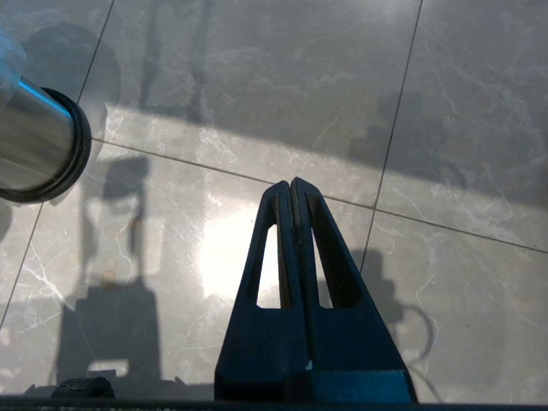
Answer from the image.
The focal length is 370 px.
Along the camera's viewing axis, point (40,135) is 567 millimetres out.
The segment joining point (472,65) and point (90,24) has a length of 731 millimetres.
The distance between the camera and point (472,65) comes out to 671 millimetres.
The camera sees point (176,39) at a depth of 702 millimetres.
Point (281,46) is at a depth of 693 millimetres.
The estimated depth of point (32,318) from the camera is 635 millimetres.
The distance from the camera to point (90,24) is 712 millimetres.
